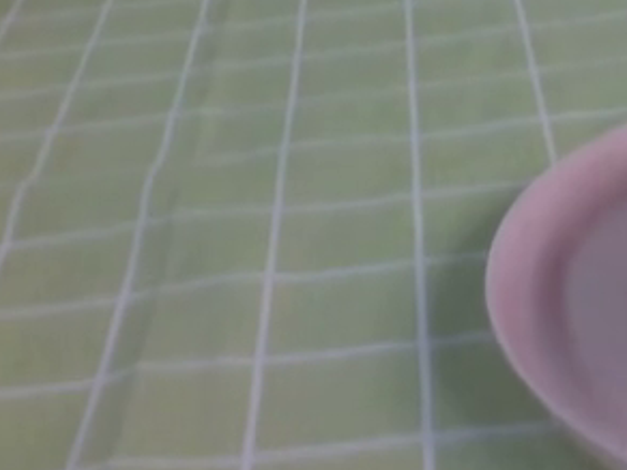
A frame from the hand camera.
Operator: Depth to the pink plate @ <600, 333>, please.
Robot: 35.9cm
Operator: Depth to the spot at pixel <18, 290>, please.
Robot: 43.7cm
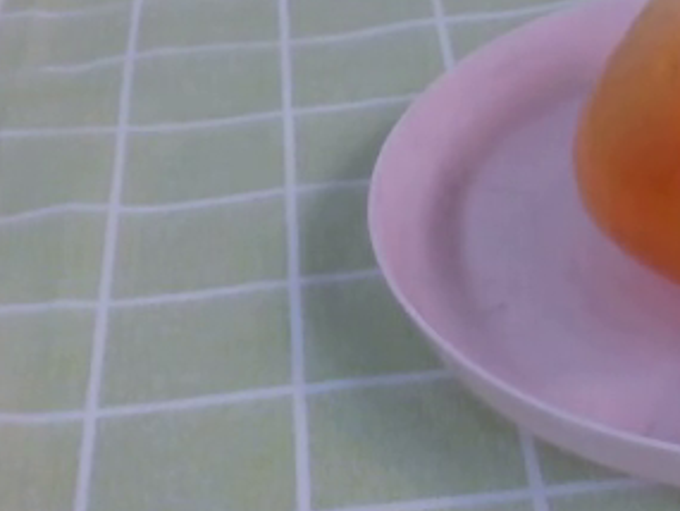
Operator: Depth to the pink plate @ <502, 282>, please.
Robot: 34.2cm
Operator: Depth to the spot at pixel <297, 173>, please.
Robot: 39.5cm
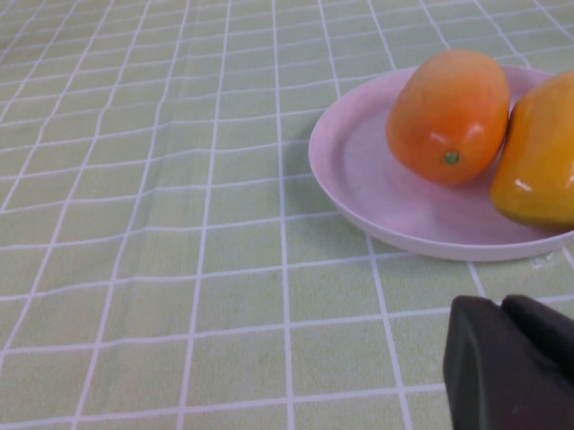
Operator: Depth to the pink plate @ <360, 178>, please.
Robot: 33.9cm
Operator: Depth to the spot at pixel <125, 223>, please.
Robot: 34.3cm
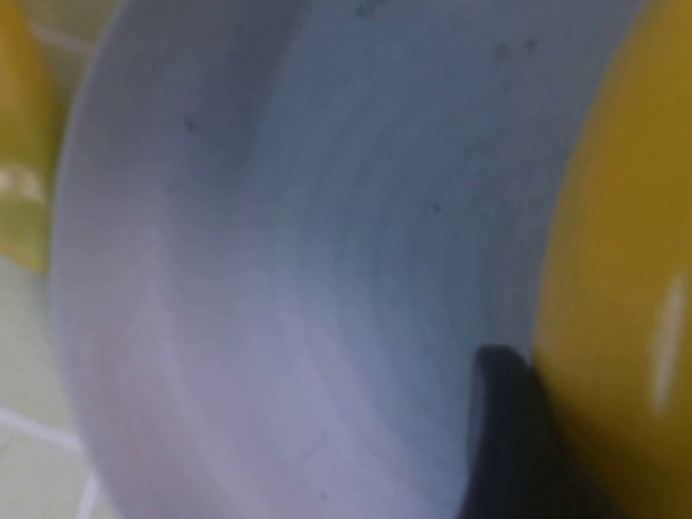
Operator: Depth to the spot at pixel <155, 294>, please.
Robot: 17.4cm
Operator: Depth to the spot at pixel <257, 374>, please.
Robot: 17.7cm
